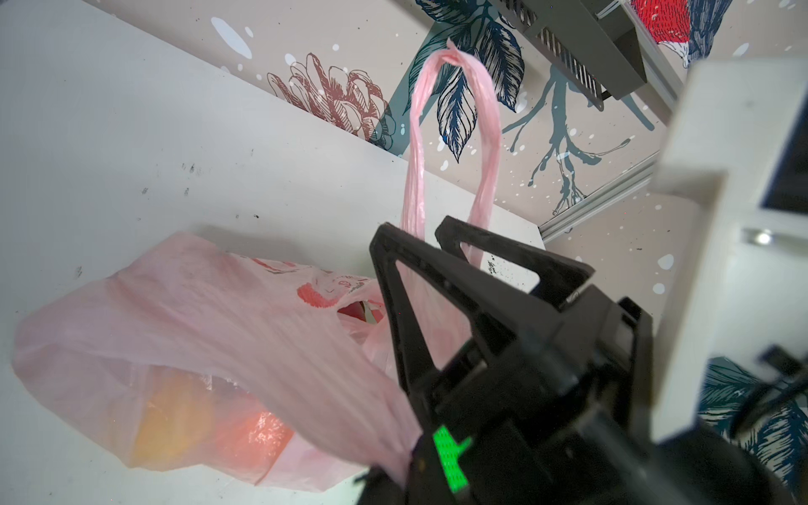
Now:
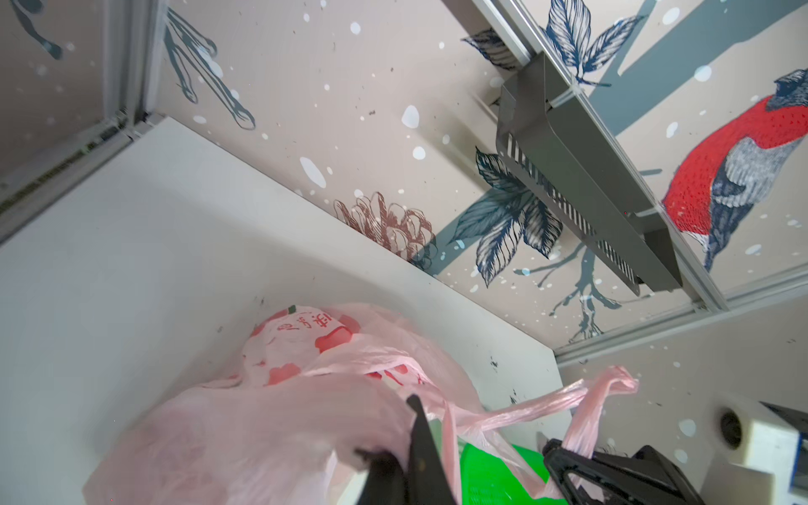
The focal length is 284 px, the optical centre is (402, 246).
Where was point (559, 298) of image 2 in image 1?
[536, 162]
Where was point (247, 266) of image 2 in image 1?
[169, 135]
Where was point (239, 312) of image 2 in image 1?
[165, 176]
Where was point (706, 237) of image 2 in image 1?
[685, 46]
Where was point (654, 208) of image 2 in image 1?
[617, 1]
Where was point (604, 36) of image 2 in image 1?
out of view
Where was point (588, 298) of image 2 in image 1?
[566, 156]
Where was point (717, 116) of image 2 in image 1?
out of view
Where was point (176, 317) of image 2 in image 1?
[90, 178]
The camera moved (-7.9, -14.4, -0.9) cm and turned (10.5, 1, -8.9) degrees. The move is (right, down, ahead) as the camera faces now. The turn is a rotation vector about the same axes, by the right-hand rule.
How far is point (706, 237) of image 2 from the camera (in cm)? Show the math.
In image 1: (685, 46)
Lens distortion: small, but non-square pixels can throw off triangulation
Depth ≈ 59.3 cm
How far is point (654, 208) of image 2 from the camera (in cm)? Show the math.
In image 1: (617, 1)
Lens distortion: small, but non-square pixels can throw off triangulation
Depth ≈ 48.2 cm
